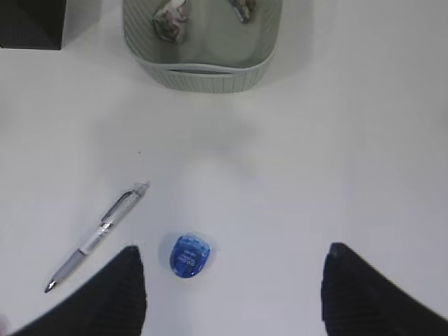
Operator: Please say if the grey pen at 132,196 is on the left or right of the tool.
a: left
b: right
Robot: a
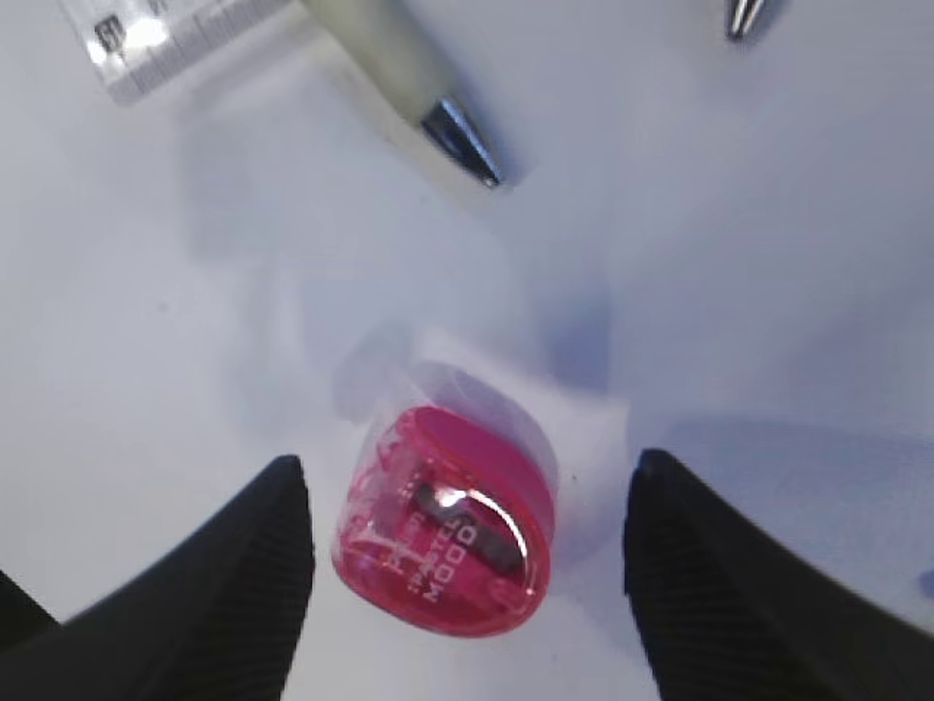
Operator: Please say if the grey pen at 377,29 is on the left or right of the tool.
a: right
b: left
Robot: b
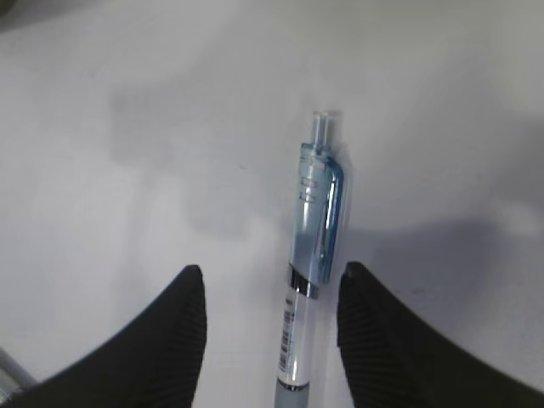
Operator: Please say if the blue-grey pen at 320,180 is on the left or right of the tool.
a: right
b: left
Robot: a
